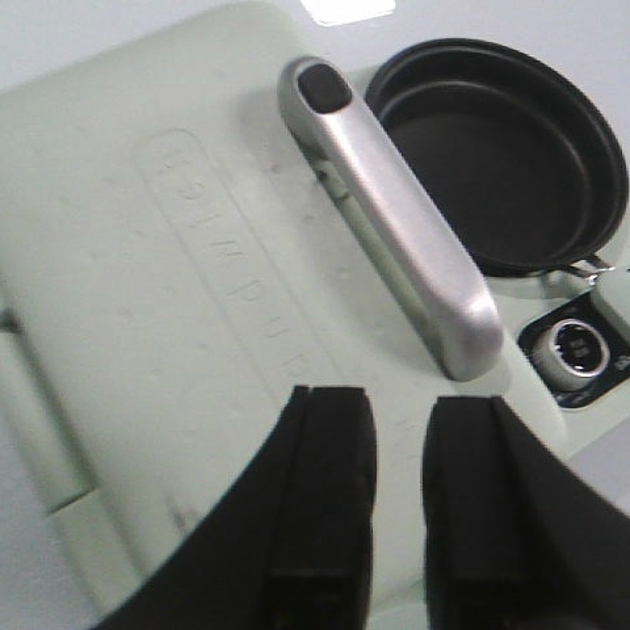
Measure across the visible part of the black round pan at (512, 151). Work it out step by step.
Real size ≈ 16.2 cm
Edge pixels: (438, 41), (584, 256)
Apparent size = √((584 - 438)² + (256 - 41)²) = 260 px
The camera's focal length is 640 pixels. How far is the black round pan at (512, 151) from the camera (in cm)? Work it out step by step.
Distance from the camera = focal length · real size / apparent size = 640 · 16.2 / 260 = 39.9 cm
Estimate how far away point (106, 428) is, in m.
0.231
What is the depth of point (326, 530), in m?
0.078
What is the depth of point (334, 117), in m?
0.237
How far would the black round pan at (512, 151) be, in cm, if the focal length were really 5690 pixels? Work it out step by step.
Distance from the camera = focal length · real size / apparent size = 5690 · 16.2 / 260 = 354.5 cm
